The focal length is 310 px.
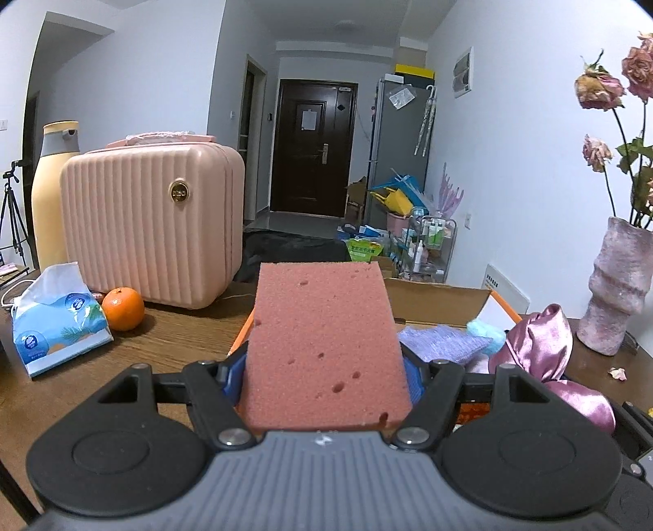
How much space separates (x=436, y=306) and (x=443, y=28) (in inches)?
118.45

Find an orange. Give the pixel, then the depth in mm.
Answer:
(123,309), 331 mm

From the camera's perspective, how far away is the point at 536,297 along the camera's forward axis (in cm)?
92.9

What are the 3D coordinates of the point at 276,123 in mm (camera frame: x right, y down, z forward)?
(-747, -2283, 4235)

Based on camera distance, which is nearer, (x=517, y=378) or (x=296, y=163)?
(x=517, y=378)

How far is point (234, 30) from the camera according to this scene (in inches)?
86.08

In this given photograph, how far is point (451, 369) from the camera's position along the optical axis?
0.09 m

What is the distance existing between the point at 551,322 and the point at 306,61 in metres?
4.88

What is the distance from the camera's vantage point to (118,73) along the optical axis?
2.04 meters

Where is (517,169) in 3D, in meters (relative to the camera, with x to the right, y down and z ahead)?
(0.860, -0.460, 1.111)

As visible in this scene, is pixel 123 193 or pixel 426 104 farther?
pixel 426 104

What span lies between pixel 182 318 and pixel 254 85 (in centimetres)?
398.9

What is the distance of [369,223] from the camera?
2.98 meters

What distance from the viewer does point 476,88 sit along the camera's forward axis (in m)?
1.50

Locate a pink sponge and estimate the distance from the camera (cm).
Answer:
(323, 347), 12.7 cm

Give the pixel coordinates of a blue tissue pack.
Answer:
[57,327]

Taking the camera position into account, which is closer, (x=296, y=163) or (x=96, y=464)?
(x=96, y=464)

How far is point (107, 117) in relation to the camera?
2209 millimetres

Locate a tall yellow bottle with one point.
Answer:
[51, 191]

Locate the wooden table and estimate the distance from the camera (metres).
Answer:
(184,331), 0.373 metres

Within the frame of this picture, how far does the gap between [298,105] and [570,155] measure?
418.6 centimetres

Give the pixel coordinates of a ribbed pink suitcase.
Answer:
[151, 220]

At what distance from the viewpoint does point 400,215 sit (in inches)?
96.17
